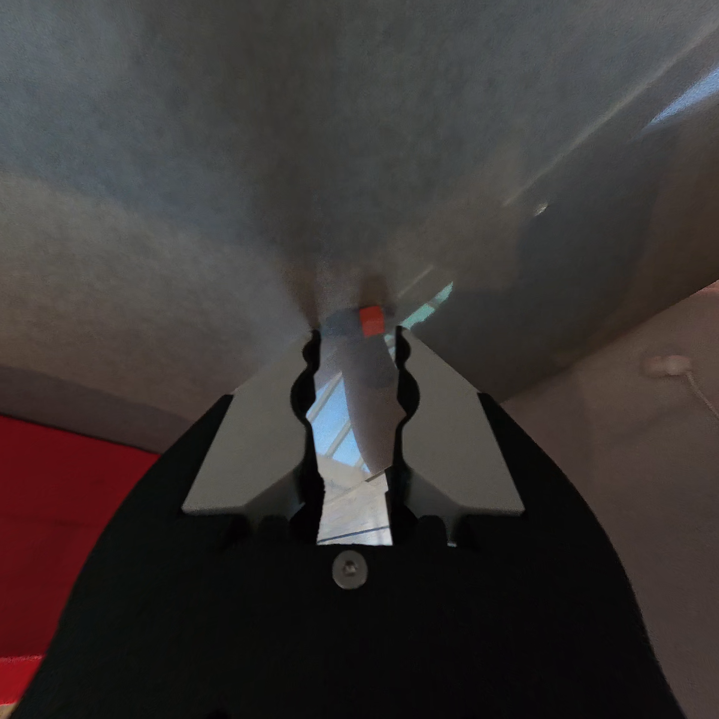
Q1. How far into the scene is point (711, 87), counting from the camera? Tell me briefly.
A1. That's 4.2 inches.

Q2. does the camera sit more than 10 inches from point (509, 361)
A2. No

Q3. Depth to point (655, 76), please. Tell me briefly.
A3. Around 4.0 inches.

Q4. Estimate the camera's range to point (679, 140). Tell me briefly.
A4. Around 4.6 inches.

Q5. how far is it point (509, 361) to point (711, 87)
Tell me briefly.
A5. 5.3 inches or so.

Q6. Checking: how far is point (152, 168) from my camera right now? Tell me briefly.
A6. It's about 4.0 inches away.

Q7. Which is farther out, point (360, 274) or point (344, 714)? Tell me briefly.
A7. Point (360, 274) is the more distant one.

